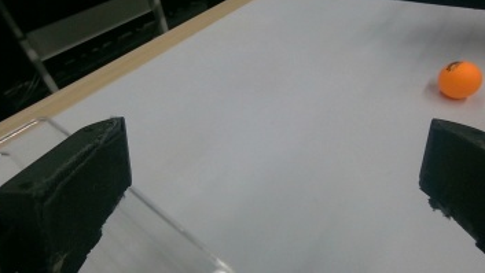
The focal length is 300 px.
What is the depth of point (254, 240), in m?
0.234
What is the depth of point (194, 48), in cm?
48.7
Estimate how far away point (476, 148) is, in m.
0.071
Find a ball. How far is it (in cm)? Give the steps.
Position in the image: (459, 80)
Edge pixels: (460, 61), (460, 99)
Apparent size = 99 - 61 = 38 px
Actual size ≈ 4.1 cm
Distance = focal length · actual size / apparent size = 300 · 4.1 / 38 = 32.4 cm
